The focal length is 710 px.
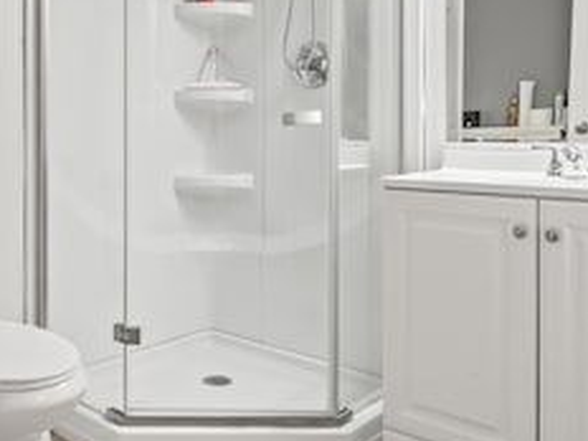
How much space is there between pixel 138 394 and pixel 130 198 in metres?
0.65

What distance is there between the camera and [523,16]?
2.32 metres

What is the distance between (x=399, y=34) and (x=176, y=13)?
789mm

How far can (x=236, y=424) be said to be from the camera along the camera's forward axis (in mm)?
2221

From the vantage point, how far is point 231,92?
8.46 ft

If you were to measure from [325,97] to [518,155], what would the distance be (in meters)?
0.62

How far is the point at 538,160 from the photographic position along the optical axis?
2.36m

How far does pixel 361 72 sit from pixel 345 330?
85cm

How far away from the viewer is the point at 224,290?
9.06 feet

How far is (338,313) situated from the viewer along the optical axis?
2.41 m

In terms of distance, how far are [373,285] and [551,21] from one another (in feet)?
3.26

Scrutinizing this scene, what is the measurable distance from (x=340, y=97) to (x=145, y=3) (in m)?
0.77

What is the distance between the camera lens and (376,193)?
2503 mm

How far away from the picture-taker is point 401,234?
2132 millimetres

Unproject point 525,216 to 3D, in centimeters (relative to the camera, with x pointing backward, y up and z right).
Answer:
(-192, 2, 55)

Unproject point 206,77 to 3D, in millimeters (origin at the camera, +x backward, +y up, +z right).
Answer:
(-2582, 538, -333)

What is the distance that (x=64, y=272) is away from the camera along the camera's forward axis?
238 centimetres

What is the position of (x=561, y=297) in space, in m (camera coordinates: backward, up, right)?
(-1.89, -0.17, 0.62)
